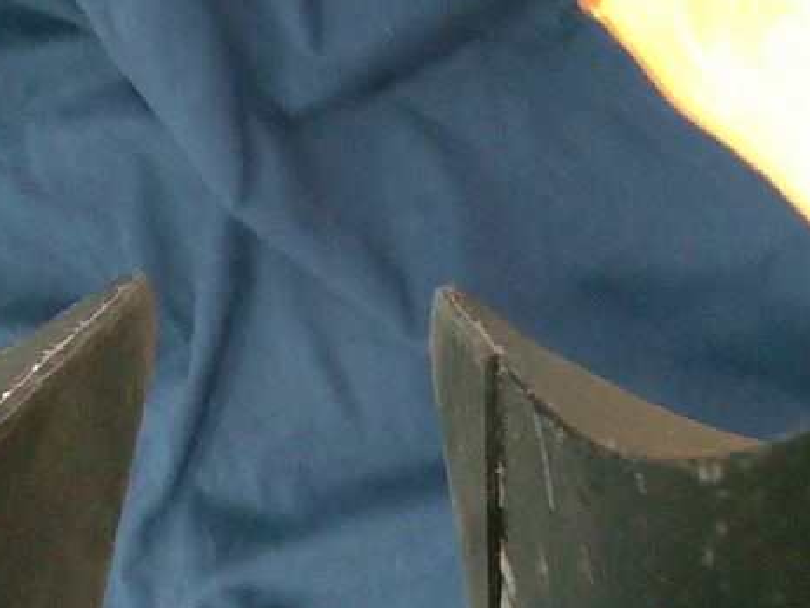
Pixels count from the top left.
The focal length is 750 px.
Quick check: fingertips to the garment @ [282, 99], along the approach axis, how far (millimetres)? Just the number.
77
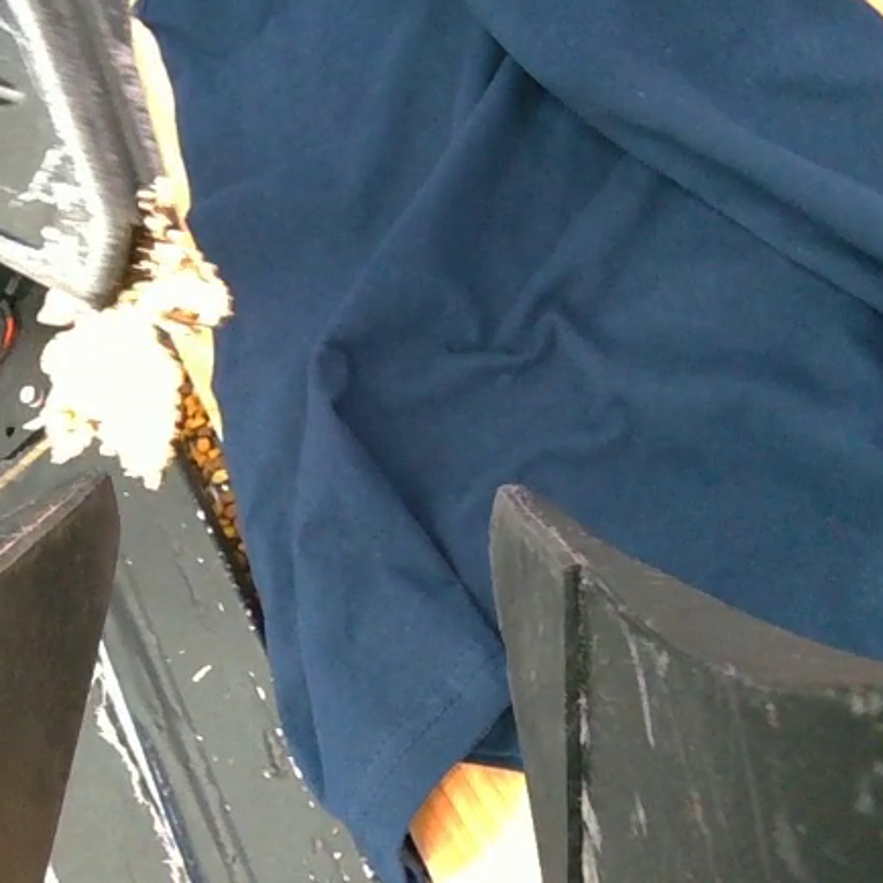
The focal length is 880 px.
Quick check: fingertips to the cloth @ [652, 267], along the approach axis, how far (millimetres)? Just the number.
126
